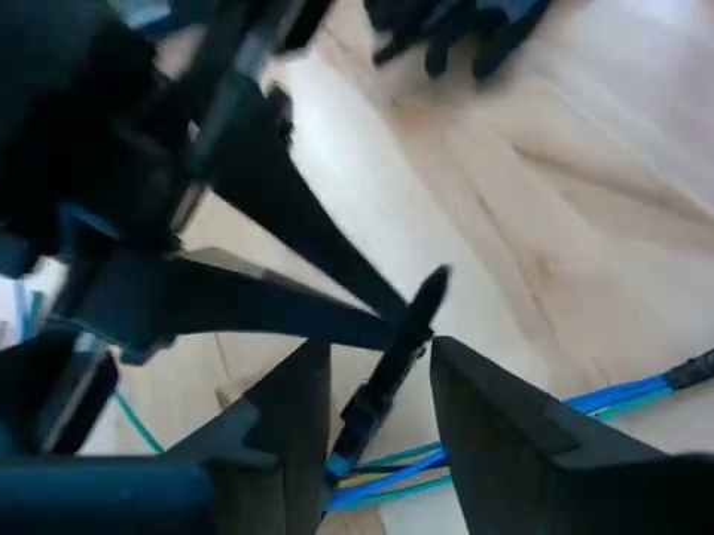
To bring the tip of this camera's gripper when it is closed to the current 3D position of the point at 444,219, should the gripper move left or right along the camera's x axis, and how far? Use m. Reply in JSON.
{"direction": "right", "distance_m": 0.037}

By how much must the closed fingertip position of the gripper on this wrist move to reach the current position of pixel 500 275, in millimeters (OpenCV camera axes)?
(57, -16, 103)

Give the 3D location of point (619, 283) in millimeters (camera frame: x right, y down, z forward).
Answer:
(109, 6, 203)

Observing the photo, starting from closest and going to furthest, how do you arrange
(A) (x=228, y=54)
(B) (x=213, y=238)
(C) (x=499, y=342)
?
(A) (x=228, y=54) → (C) (x=499, y=342) → (B) (x=213, y=238)

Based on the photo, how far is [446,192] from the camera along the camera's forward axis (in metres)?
0.25

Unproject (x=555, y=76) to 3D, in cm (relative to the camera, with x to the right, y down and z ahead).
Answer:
(11.7, -11.3, 28.9)

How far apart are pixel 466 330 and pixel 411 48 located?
217 millimetres

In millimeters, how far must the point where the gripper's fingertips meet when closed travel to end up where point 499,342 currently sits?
100

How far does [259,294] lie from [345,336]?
0.03 metres

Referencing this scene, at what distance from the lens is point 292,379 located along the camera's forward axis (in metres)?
0.08

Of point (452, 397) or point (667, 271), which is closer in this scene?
point (452, 397)

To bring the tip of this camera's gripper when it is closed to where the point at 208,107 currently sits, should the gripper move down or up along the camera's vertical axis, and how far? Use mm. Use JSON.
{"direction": "up", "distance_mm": 61}

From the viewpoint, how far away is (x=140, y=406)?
0.671 ft

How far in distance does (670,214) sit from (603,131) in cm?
6.1

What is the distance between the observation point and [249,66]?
0.12 m

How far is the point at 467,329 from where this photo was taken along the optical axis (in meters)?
0.20

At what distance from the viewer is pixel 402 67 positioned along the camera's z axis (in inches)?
12.77

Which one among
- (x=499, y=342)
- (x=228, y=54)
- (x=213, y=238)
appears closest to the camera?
(x=228, y=54)

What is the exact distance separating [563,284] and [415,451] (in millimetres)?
95

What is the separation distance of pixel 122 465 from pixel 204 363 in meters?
0.19

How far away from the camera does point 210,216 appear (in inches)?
10.69

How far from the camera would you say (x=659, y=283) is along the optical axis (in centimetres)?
20.0

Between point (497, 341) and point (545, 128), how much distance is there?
0.13 m

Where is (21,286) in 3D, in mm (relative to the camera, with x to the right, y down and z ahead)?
(-187, 10, 259)

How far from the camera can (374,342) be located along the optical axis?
157mm

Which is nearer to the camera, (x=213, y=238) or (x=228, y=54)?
(x=228, y=54)

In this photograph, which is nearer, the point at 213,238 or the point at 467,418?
the point at 467,418
